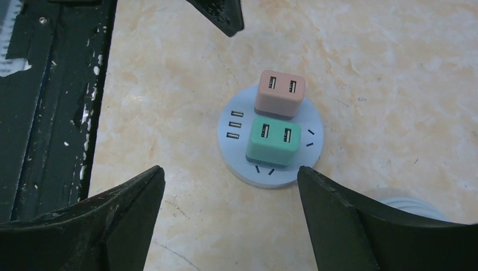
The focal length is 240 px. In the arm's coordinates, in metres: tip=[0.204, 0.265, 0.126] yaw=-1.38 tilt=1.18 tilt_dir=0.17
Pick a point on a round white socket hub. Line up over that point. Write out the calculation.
Round white socket hub: at (264, 176)
Where the gripper would land: (230, 190)
Offset right in the image ≈ 0.032 m
Offset up in the image ≈ 0.010 m
Image right, in the arm's axes = (cos(yaw), sin(yaw)) = (cos(-1.38), sin(-1.38)) = (0.190, -0.982)
Image up, in the arm's axes = (-sin(yaw), cos(yaw)) = (0.982, 0.190)
Move = offset right × image right + offset up × image up = 0.032 × (0.190, -0.982) + 0.010 × (0.982, 0.190) = (0.016, -0.030) m
New position = tip + move = (0.204, 0.265) + (0.016, -0.030) = (0.220, 0.235) m
Length of the move = √(0.016² + (-0.030)²) = 0.034 m
Lined up to begin with (within 0.02 m)? 0.034 ≥ 0.02, so no
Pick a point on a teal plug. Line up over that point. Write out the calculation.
Teal plug: at (274, 136)
Where the gripper would land: (230, 190)
Offset right in the image ≈ 0.034 m
Offset up in the image ≈ 0.033 m
Image right, in the arm's axes = (cos(yaw), sin(yaw)) = (cos(-1.38), sin(-1.38)) = (0.190, -0.982)
Image up, in the arm's axes = (-sin(yaw), cos(yaw)) = (0.982, 0.190)
Move = offset right × image right + offset up × image up = 0.034 × (0.190, -0.982) + 0.033 × (0.982, 0.190) = (0.039, -0.027) m
New position = tip + move = (0.204, 0.265) + (0.039, -0.027) = (0.243, 0.238) m
Length of the move = √(0.039² + (-0.027)²) = 0.047 m
Lined up to begin with (within 0.02 m)? 0.047 ≥ 0.02, so no
